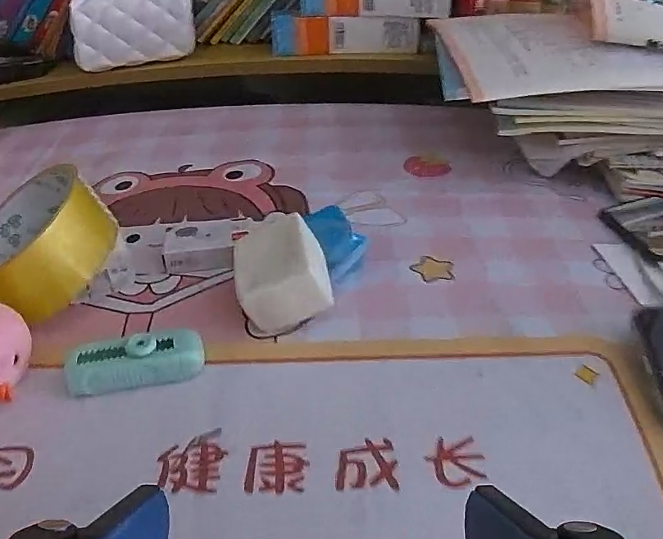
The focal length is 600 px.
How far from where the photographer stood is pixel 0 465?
0.238m

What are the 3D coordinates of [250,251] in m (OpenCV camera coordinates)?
(-0.042, -0.010, 0.319)

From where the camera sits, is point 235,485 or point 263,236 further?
point 263,236

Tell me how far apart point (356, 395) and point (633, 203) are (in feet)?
0.903

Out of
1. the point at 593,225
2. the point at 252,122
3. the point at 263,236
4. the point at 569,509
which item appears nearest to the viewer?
the point at 569,509

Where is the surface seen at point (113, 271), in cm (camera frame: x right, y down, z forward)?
(-13.3, -0.1, 35.9)

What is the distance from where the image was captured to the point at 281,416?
26.6cm

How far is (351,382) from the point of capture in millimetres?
282

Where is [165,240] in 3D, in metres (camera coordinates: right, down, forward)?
(-0.098, -0.018, 0.355)

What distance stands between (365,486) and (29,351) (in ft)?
0.586

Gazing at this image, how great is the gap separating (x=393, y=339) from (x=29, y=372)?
0.189 metres

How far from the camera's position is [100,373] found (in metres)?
0.271

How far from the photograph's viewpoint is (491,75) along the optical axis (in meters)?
0.398

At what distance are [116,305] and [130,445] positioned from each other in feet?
0.342

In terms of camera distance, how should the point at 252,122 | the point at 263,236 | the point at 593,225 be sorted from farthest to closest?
the point at 252,122
the point at 593,225
the point at 263,236

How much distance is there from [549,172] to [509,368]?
0.712ft

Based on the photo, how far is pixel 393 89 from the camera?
1.978 ft

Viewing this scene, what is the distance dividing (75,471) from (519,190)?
35.0 cm

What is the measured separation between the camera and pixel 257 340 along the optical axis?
0.307 metres

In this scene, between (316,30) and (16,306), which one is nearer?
(16,306)

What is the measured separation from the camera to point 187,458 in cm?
24.6

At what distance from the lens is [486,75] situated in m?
0.399

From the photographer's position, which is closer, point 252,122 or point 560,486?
point 560,486
